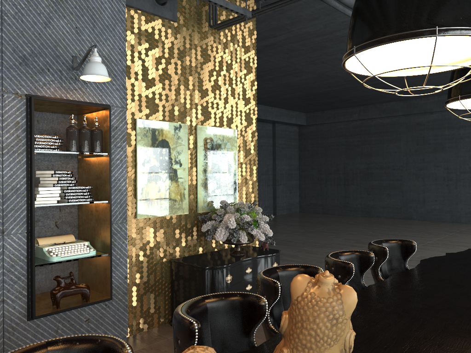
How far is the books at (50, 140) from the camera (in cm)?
357.5
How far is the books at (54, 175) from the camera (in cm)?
362.3
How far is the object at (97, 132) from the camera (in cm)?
382.7
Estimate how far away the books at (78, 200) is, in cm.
376.5
